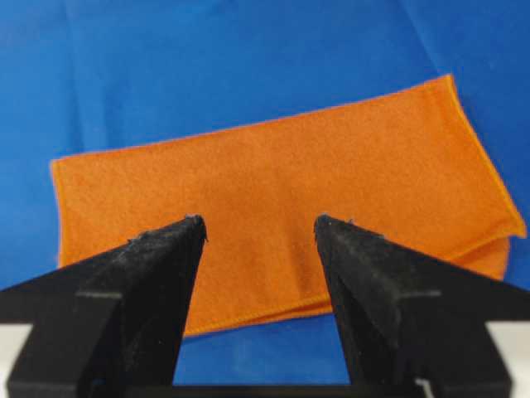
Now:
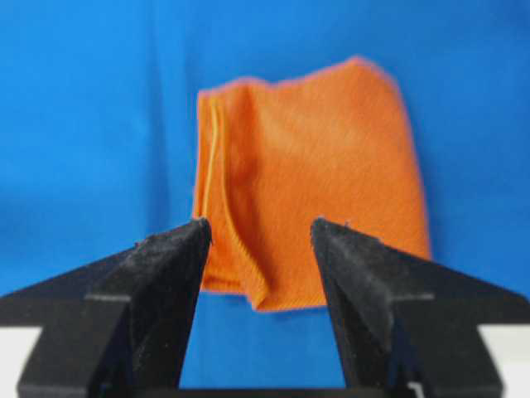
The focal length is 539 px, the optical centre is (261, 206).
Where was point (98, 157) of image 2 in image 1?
[18, 213]
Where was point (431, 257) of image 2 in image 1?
hidden
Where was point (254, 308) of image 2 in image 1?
hidden
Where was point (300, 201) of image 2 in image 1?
[215, 231]
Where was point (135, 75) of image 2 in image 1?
[52, 133]
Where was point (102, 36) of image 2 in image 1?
[20, 101]
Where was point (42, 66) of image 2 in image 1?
out of view
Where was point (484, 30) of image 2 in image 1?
[375, 56]
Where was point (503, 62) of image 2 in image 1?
[395, 83]
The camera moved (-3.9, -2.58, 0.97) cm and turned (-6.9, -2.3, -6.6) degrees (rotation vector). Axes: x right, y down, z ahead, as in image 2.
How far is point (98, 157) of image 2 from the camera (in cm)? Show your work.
Match in image 1: (18, 213)
Lens distortion: small
Without the rotation = (18, 213) rotated by (6.9, 2.3, 6.6) degrees = (46, 122)
Disparity in x = 46 − 98 = -52 px
Pixels from centre = 46 − 261 = -215 px
Depth = (focal length × move right − pixels from centre × move ahead) ÷ disparity = (539 × (-3.9) − (-215) × 0.97) ÷ (-52) = (-2102.1 − (-208.55)) ÷ (-52) = -1893.55 ÷ (-52) = 36.4 cm
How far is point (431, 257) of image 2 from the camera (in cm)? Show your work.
Match in image 1: hidden, so can't triangulate
Estimated depth ≈ 32.0 cm
